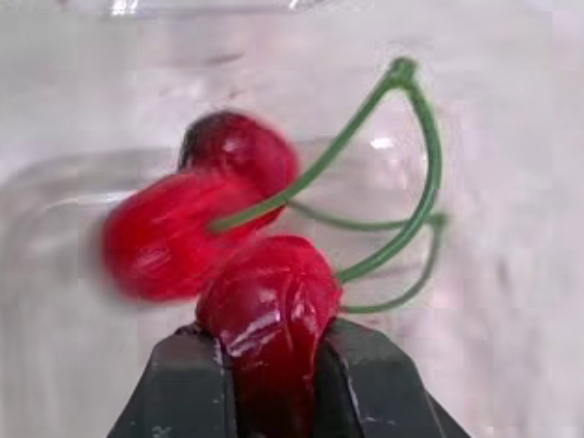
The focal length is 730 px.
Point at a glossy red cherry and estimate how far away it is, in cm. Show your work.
Position in the image: (236, 143)
Opposite edges: (188, 131), (296, 175)
Size in pixels = √((296 - 188)² + (175 - 131)²) = 117 px
Actual size ≈ 2.7 cm
Distance from the camera = focal length × actual size / size in pixels = 730 × 2.7 / 117 = 16.8 cm
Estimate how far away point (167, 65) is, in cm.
20.0
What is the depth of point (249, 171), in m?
0.163
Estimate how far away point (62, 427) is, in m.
0.189
